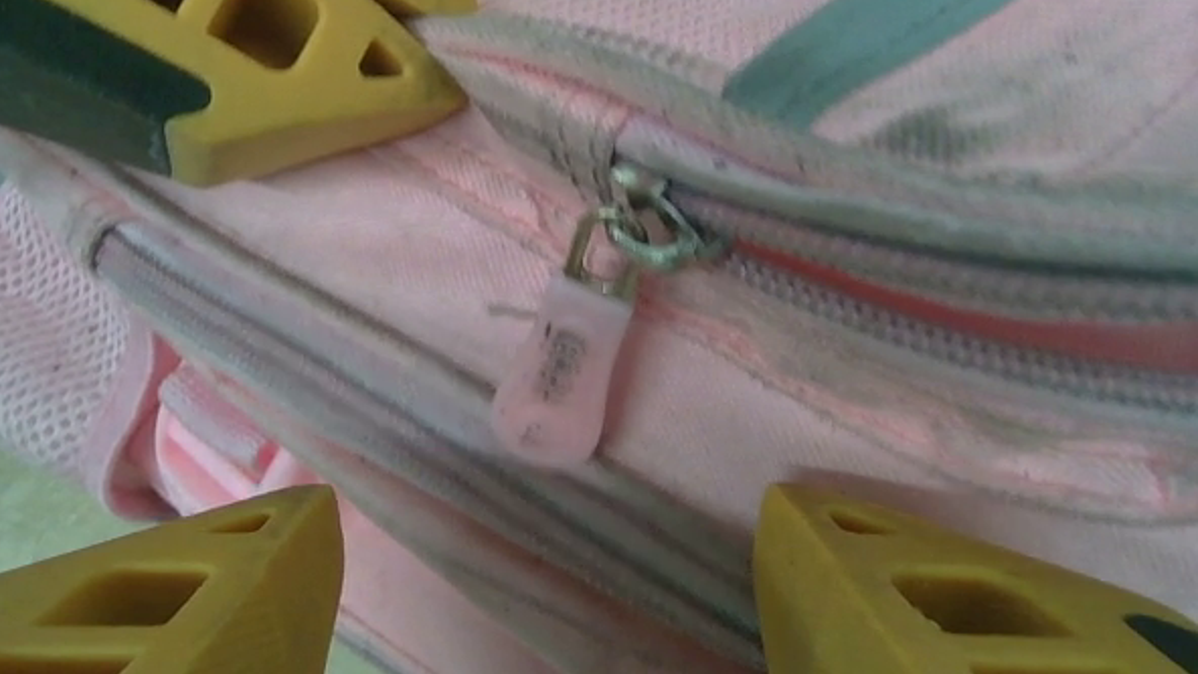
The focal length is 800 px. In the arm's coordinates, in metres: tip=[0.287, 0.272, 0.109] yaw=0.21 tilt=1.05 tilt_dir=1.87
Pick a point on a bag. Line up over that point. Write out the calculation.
Bag: pixel (535, 474)
Going straight down, the gripper lands at: (563, 541)
Offset right in the image ≈ -0.004 m
Offset up in the image ≈ 0.007 m
Image right, in the arm's axes = (cos(yaw), sin(yaw)) = (cos(0.21), sin(0.21)) = (0.978, 0.208)
Image up, in the arm's axes = (-sin(yaw), cos(yaw)) = (-0.208, 0.978)
Move = offset right × image right + offset up × image up = -0.004 × (0.978, 0.208) + 0.007 × (-0.208, 0.978) = (-0.005, 0.006) m
Goal = tip + move = (0.287, 0.272) + (-0.005, 0.006) = (0.282, 0.278) m
Distance to move = √((-0.005)² + 0.006²) = 0.008 m
Lined up to begin with (within 0.02 m)? 0.008 < 0.02, so yes
